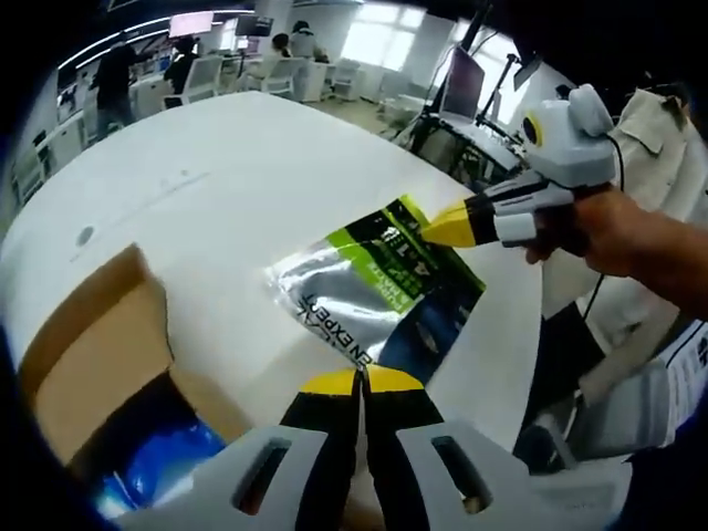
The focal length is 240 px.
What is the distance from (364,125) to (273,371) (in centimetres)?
336.7

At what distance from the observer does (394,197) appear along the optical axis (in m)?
0.382

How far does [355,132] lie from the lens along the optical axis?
556mm

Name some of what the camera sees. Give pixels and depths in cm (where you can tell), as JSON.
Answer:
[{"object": "white table", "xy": [256, 166], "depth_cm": 34.0}, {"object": "open cardboard shoe box", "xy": [94, 354]}]

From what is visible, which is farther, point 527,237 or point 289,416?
point 527,237

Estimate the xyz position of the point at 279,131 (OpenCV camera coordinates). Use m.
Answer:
(-0.194, -0.308, 0.456)

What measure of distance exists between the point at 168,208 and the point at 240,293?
0.615 feet

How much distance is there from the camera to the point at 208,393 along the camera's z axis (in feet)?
0.449

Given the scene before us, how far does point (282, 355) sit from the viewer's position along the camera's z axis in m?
0.180

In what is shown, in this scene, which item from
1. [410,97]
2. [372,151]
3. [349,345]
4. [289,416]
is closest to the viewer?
[289,416]

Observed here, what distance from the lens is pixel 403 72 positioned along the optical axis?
10.907 feet

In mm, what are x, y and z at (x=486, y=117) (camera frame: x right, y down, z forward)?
(826, -976, 1179)

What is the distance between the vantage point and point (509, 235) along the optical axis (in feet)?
0.474

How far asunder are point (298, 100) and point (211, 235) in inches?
149.85

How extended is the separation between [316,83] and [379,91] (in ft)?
4.783

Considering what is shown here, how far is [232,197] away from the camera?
0.922 feet

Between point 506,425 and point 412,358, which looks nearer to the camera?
point 412,358

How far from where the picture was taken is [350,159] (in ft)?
1.417
